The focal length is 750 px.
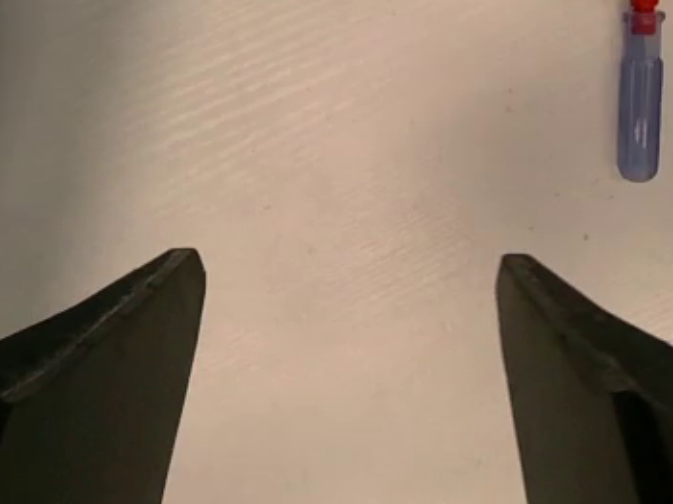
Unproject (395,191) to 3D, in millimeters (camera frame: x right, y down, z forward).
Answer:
(24, -25, 307)

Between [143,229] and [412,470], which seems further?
[412,470]

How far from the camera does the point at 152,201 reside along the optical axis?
0.306 metres

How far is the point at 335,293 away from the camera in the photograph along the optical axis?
0.325m

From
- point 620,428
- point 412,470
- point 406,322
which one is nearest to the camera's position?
point 620,428

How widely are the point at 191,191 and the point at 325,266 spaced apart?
6.4 cm

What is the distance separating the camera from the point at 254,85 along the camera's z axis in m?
0.288

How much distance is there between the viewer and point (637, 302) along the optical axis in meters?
0.332

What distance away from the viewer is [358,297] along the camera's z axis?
0.326 m

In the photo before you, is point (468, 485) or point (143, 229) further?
point (468, 485)

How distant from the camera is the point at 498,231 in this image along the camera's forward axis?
316 millimetres

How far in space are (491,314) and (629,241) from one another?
0.222ft

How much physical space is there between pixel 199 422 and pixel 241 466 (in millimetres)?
30

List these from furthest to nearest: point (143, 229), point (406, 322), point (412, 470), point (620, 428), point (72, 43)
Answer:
point (412, 470) → point (406, 322) → point (143, 229) → point (72, 43) → point (620, 428)

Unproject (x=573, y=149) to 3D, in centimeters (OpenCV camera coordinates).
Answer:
(9.8, -4.2, 30.3)

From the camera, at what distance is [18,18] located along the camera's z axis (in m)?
0.275

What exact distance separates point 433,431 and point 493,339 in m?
0.054

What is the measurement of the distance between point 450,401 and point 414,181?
0.107 meters

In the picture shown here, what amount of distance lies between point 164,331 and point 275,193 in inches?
7.13

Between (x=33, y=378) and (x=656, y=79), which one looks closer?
(x=33, y=378)

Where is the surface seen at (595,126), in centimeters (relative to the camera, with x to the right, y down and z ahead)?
(10.6, -5.1, 29.9)

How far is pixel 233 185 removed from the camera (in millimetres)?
304

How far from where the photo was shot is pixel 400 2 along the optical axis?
27.7 cm
